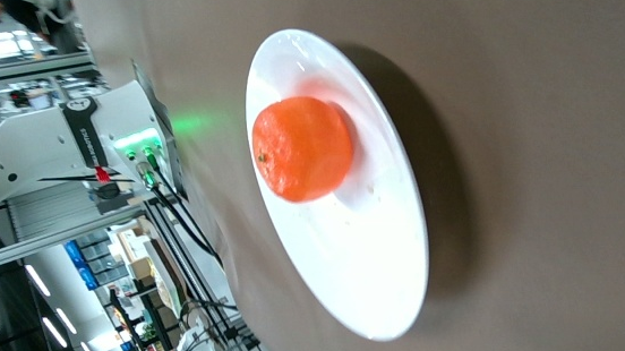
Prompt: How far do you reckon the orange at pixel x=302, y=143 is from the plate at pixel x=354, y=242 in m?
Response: 0.093 m

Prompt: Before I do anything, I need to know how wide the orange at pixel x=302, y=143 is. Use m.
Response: 0.069 m

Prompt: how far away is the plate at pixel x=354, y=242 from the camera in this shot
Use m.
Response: 0.336 m

